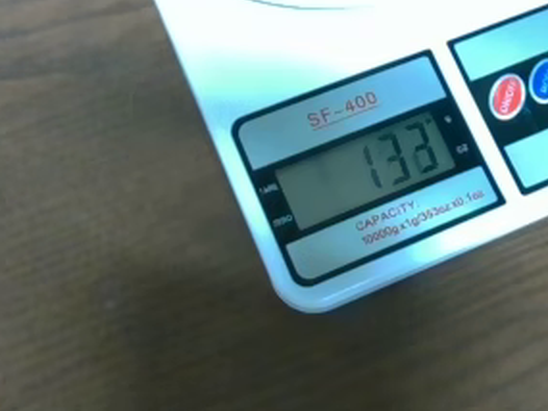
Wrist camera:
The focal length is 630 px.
### I'd like the distance from the camera to the scale at pixel [339, 204].
186 millimetres

### I'd like the distance from the camera to pixel [81, 135].
226 millimetres

### I'd like the distance from the camera to pixel [45, 258].
209 millimetres

### I'd like the distance from the camera to pixel [437, 175].
187 millimetres

### I'd like the distance from the camera to pixel [204, 338].
193 millimetres

### I'd like the distance from the camera to pixel [393, 194].
186 millimetres

### Taking 80 millimetres as the threshold, is pixel [423, 14] beyond it from the camera? Reply YES or NO.
YES

